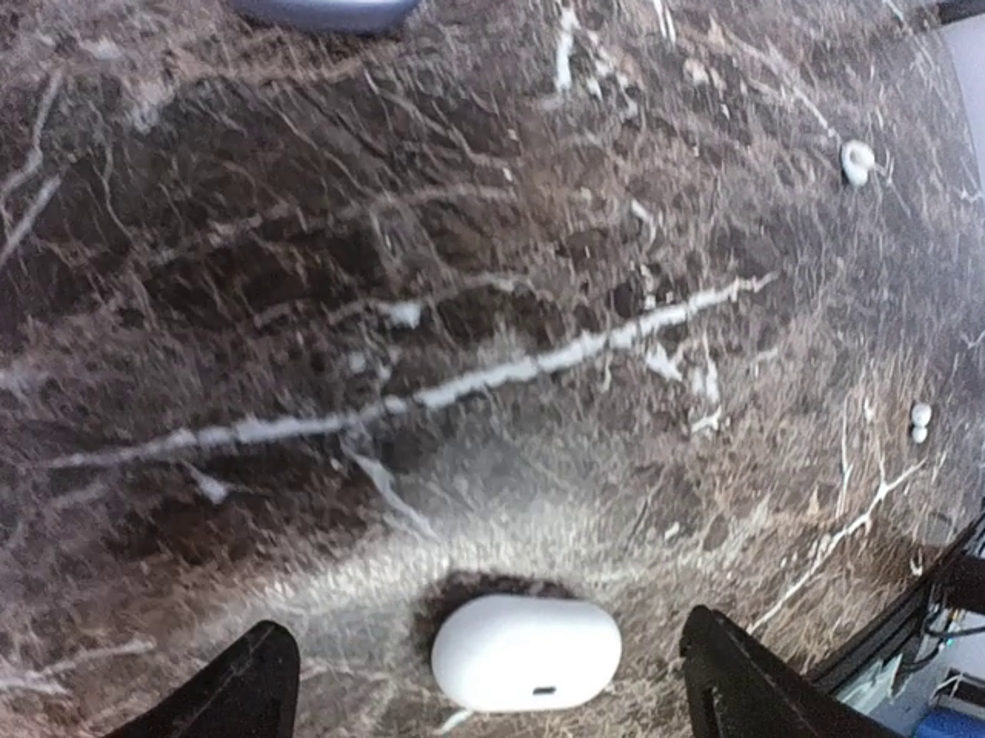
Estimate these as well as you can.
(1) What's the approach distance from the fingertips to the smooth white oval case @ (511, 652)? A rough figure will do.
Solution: Roughly 0.03 m.
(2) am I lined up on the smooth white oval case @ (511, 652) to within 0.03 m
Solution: No
